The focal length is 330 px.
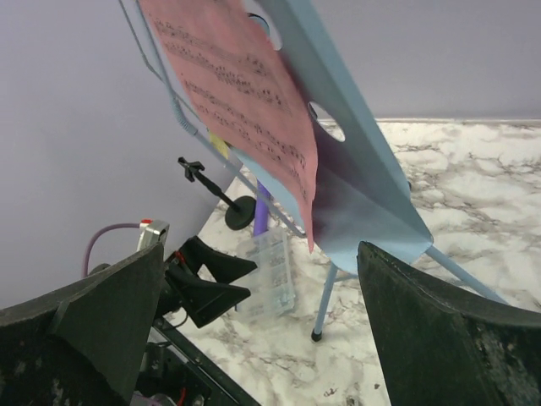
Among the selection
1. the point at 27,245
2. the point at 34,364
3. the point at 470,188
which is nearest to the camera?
the point at 34,364

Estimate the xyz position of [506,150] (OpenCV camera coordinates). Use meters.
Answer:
(0.450, -0.105, 0.631)

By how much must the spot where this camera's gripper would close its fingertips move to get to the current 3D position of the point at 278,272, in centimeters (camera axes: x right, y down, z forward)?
(1.8, 12.9, 58.5)

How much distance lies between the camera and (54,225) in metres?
0.773

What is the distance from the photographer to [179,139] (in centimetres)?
96.4

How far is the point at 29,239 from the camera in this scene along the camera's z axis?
2.431 feet

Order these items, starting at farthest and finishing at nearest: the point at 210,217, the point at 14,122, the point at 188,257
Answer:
1. the point at 210,217
2. the point at 14,122
3. the point at 188,257

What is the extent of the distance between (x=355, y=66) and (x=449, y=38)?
21.5 centimetres

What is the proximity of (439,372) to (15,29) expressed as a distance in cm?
90.7

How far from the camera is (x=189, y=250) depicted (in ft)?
1.797

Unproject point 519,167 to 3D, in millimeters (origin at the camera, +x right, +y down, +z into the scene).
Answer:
(453, -71, 602)

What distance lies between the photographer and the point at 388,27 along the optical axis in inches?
25.34

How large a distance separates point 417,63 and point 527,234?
389 millimetres

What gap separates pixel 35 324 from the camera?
0.225 ft

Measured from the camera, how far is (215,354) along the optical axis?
744 mm

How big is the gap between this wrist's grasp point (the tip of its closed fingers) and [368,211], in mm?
59

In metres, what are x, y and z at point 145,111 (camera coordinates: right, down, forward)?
(-0.340, -0.252, 0.882)

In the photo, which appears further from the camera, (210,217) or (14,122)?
(210,217)

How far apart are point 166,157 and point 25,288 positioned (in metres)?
0.462

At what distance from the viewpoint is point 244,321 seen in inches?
28.46

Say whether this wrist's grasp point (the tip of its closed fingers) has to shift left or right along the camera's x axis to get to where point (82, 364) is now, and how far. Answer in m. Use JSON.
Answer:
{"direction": "left", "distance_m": 0.043}

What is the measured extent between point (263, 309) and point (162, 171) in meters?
0.493

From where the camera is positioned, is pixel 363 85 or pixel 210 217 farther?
pixel 210 217

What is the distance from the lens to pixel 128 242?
902mm

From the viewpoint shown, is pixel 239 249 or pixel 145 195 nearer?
pixel 239 249

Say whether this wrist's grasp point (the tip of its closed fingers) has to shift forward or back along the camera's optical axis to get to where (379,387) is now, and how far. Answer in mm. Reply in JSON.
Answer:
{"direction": "forward", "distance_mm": 383}

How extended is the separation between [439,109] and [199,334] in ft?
2.542
